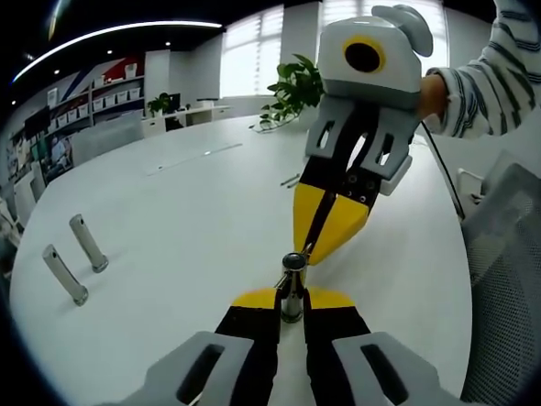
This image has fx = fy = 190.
Q1. which is deeper the upright metal pin near (293, 285) or pixel (266, 58)
Reply in plain English.
A1. My answer is pixel (266, 58).

Q2. the depth at pixel (177, 74) (inches)? Reply in plain English.
A2. Around 150.6 inches.

Q3. For my depth test, please say which of pixel (425, 342) and pixel (261, 231) is the farther object. Reply in plain English.
A3. I'd go with pixel (261, 231).

Q4. Distance between the upright metal pin near (293, 285) and pixel (243, 163) please
Measure in inches. Reply in plain English.
A4. Just about 13.5 inches.

Q5. Say the depth of pixel (243, 163). Measure in inches. Reply in plain English.
A5. Pixel (243, 163) sits about 16.2 inches away.

Q6. Which of pixel (295, 117) and pixel (397, 309) is the camera farther from? Reply in plain English.
A6. That would be pixel (295, 117).

Q7. Checking: how far is pixel (261, 231) from pixel (397, 309) (inches)? Reply in plain English.
A7. Around 6.4 inches.

